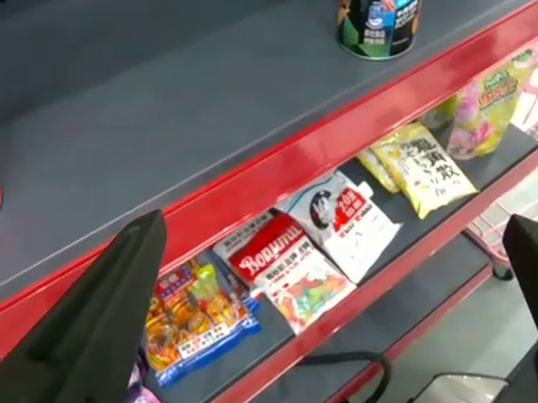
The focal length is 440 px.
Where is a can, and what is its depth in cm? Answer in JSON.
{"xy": [378, 22], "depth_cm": 34.1}
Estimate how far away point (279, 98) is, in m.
0.34
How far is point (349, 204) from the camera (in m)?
0.74
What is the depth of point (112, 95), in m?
0.34
